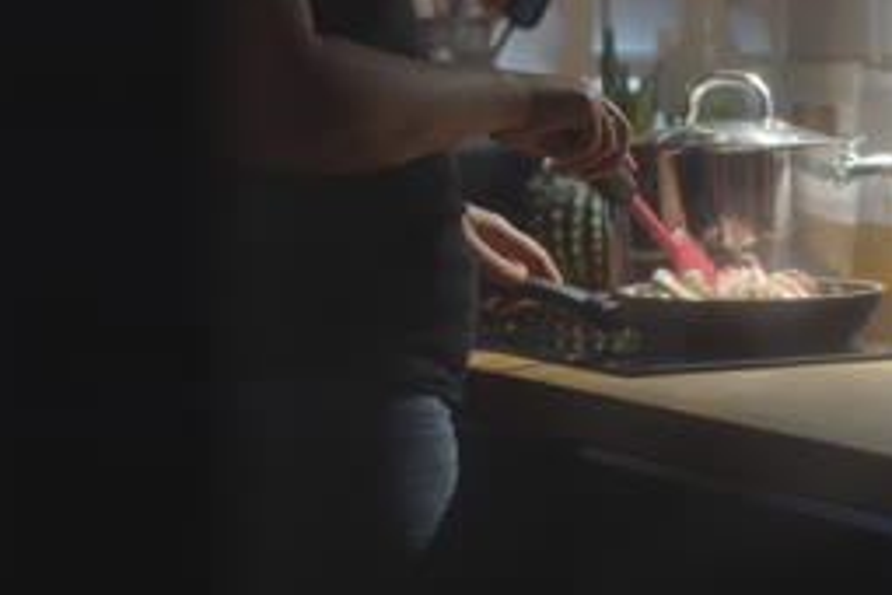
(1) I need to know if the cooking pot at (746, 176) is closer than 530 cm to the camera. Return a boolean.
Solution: true
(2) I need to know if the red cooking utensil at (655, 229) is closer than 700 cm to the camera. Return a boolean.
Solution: true
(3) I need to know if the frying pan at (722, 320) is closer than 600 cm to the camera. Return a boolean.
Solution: true
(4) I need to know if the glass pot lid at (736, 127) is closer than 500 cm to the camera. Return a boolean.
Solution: true
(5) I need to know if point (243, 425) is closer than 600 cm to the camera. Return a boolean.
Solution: true
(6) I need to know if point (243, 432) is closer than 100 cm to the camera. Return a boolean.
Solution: false
